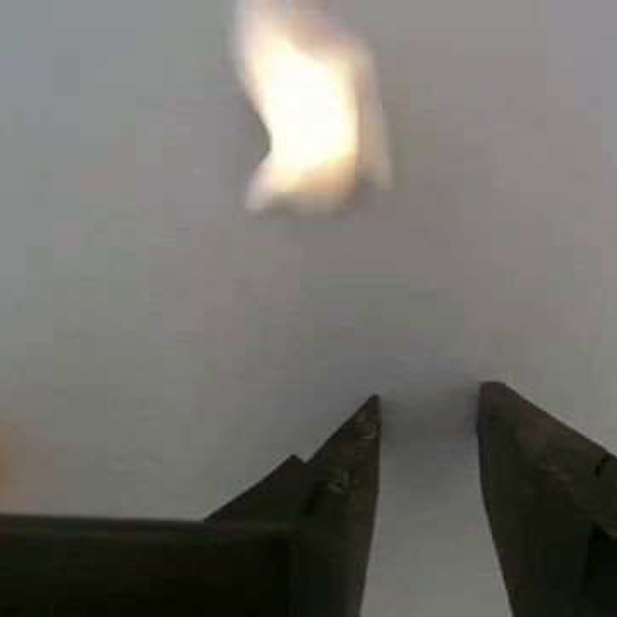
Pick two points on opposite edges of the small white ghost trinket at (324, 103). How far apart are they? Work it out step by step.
True size ≈ 2.3 cm
Endpoints: (258, 109), (377, 99)
Apparent size = √((377 − 258)² + (109 − 99)²) = 119 px
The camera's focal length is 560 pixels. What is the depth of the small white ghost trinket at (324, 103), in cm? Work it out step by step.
Depth = focal length × true size / apparent size = 560 × 2.3 / 119 = 10.8 cm
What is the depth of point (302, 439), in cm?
10.9
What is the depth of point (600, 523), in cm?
5.8
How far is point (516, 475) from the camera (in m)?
0.078
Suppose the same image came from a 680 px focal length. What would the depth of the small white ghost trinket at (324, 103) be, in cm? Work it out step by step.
Depth = focal length × true size / apparent size = 680 × 2.3 / 119 = 13.1 cm
